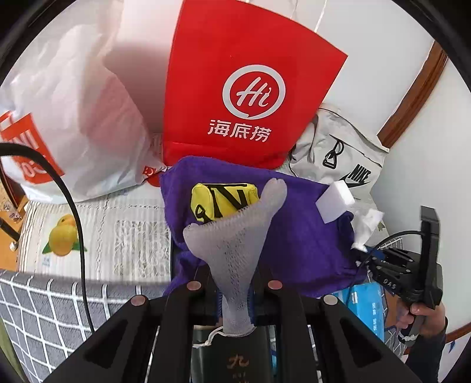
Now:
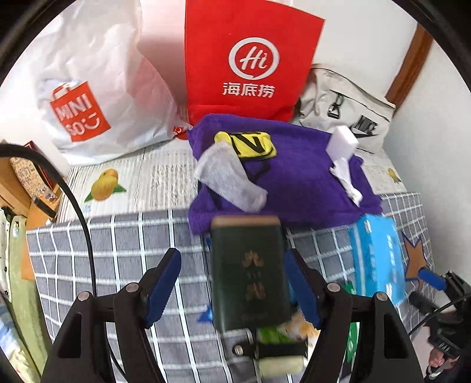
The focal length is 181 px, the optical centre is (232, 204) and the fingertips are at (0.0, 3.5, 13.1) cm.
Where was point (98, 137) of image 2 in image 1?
[51, 183]
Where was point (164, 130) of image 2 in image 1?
[131, 175]
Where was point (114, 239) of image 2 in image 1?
[79, 313]
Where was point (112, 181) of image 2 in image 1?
[71, 233]
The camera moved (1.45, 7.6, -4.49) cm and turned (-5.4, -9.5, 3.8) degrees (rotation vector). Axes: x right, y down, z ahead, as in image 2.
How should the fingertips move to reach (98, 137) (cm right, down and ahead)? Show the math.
Match in image 1: (51, 183)
Lens distortion: too large to triangulate
Depth ≈ 20.5 cm
Right of the camera ≈ -20.4 cm
Down from the camera ≈ -10.2 cm
Offset = (right, down, depth) − fingertips = (-20.4, -10.2, 20.5) − (0.0, 3.5, 13.1) = (-20.4, -13.7, 7.4) cm
Would closing now pinch that exact spot? no
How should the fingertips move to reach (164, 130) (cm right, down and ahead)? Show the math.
Match in image 1: (131, 175)
Lens distortion: too large to triangulate
Depth ≈ 28.6 cm
Right of the camera ≈ -12.2 cm
Down from the camera ≈ -13.1 cm
Offset = (right, down, depth) − fingertips = (-12.2, -13.1, 28.6) − (0.0, 3.5, 13.1) = (-12.2, -16.6, 15.5) cm
Would closing now pinch that exact spot? no
